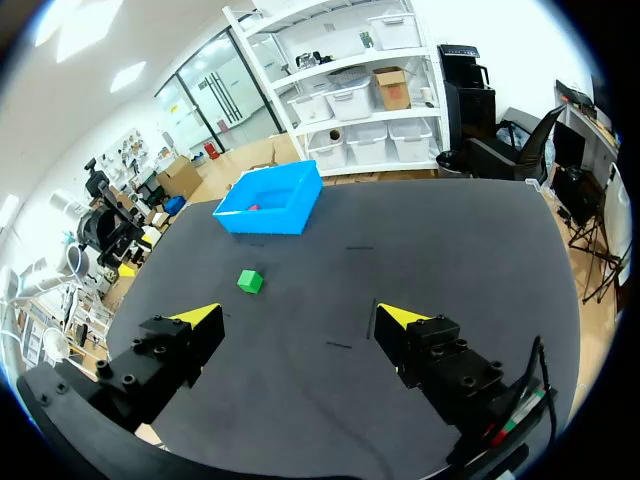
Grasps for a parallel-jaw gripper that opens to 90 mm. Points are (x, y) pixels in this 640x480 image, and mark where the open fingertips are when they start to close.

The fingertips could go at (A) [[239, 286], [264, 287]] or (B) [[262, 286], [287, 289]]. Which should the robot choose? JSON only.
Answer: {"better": "A", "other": "misses"}

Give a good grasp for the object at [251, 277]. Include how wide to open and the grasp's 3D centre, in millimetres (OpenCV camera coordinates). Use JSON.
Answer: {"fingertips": [[250, 297], [259, 271]], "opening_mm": 54, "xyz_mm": [-94, 91, 363]}

